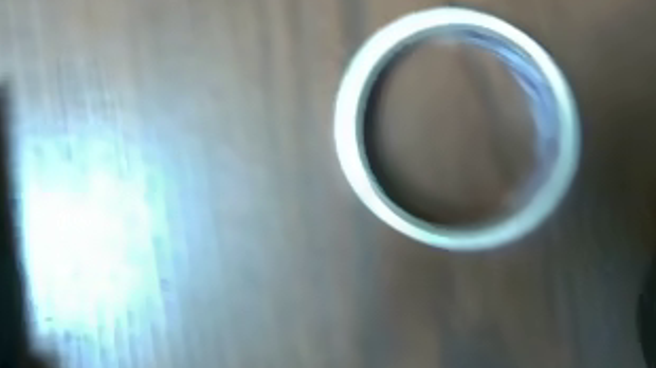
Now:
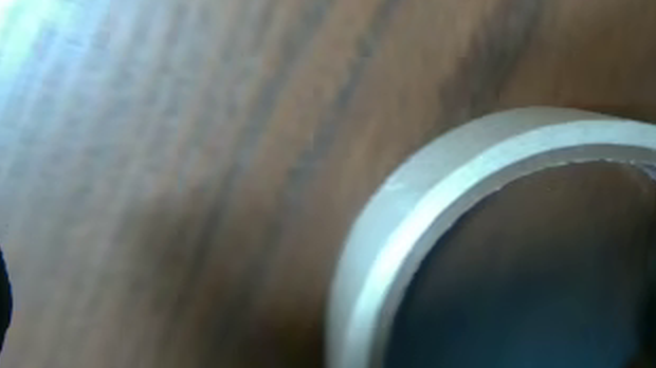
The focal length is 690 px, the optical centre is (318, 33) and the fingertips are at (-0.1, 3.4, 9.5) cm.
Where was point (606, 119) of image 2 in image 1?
[412, 14]
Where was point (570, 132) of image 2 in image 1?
[400, 29]
